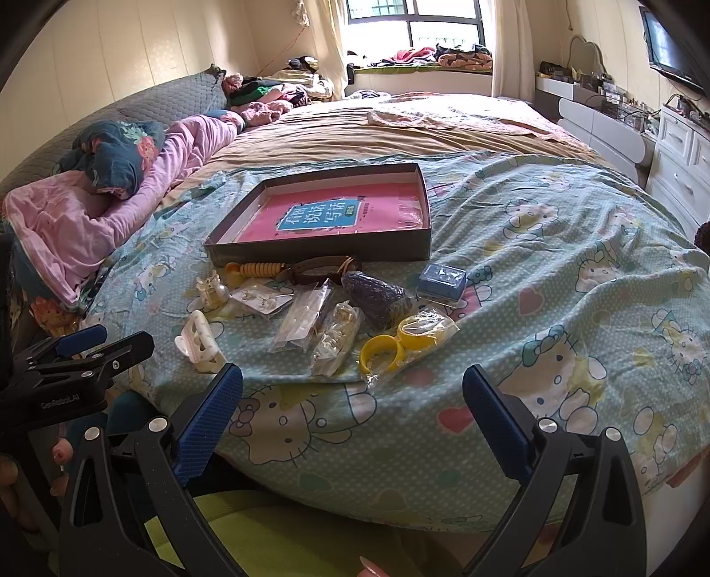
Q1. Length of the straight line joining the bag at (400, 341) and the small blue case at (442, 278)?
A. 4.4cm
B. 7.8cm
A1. B

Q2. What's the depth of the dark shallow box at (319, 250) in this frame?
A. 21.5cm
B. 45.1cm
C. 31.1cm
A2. C

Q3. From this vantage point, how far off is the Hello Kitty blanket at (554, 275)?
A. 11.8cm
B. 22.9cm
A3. B

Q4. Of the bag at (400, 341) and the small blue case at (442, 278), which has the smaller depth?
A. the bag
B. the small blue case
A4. A

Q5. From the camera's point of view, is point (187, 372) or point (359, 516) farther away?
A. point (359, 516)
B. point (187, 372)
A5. B

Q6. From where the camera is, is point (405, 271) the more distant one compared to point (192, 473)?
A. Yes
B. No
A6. A

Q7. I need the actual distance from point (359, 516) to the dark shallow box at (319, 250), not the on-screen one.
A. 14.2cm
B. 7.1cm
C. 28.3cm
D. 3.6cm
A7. C

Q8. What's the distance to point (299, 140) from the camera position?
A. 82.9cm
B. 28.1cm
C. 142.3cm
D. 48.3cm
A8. A

